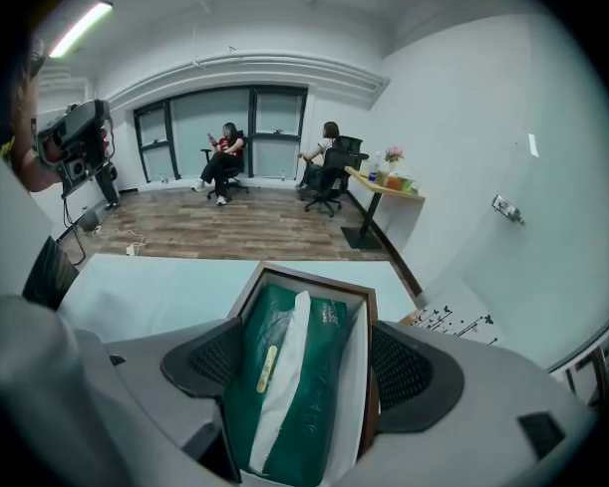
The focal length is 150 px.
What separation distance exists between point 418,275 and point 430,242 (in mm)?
325

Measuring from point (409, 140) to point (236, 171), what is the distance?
2.277 m

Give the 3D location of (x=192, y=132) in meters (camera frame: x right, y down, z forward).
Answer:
(-2.039, -2.053, 2.039)

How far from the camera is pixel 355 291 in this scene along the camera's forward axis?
5.76 inches

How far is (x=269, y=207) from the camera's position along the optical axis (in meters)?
2.067

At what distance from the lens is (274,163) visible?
266.0 cm

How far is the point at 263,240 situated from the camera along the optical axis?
4.951 feet

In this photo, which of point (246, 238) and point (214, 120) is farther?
point (214, 120)

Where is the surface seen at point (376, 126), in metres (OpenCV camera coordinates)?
(1.049, -1.720, 1.785)

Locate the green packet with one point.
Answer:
(293, 388)

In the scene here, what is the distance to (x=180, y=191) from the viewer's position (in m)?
2.222

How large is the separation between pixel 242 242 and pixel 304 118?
2.246 meters

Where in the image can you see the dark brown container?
(309, 278)

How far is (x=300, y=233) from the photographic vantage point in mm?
1679

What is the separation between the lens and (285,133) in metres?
2.359

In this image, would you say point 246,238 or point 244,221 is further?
point 244,221

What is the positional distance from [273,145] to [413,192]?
7.860ft

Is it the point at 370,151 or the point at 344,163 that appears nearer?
the point at 344,163

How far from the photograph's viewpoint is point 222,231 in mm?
1524
